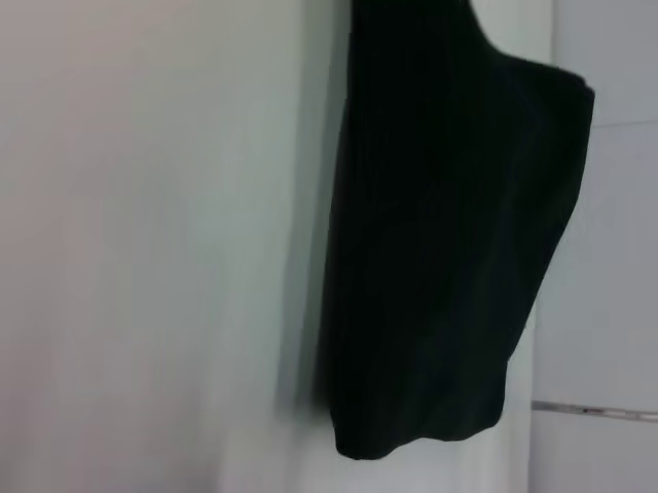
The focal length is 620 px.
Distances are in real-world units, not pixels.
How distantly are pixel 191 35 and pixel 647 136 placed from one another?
780mm

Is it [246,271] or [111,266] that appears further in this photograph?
[246,271]

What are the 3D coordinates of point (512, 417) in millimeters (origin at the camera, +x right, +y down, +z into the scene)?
(192, 169, 636)

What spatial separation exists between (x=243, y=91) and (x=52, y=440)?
11.3 centimetres

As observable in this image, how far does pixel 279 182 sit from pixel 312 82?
4.8cm

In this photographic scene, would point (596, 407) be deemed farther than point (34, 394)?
Yes

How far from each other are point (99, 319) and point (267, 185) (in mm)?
81

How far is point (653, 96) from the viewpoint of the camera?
2.682 ft

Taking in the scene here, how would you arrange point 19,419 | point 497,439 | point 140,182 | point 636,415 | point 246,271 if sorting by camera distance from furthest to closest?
1. point 636,415
2. point 497,439
3. point 246,271
4. point 140,182
5. point 19,419

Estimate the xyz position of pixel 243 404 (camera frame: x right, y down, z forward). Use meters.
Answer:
(-0.024, 0.048, 0.194)

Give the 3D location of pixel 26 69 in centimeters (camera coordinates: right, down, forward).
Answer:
(-5.9, -3.6, 12.6)

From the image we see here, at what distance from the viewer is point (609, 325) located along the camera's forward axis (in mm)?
754

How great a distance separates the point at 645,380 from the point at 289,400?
63.5 cm

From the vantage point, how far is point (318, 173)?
0.241 metres

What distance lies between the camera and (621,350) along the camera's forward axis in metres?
0.739

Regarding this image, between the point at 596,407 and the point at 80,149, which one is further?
the point at 596,407

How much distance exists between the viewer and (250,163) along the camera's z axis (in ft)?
0.648

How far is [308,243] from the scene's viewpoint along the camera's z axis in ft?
0.768

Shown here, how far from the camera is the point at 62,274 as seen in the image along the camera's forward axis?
13.3 cm

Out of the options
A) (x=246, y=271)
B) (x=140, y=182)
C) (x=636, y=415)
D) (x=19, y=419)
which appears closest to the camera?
(x=19, y=419)

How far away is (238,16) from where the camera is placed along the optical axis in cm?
19.2

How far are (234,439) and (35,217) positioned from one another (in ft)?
0.311

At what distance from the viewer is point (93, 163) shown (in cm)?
14.1
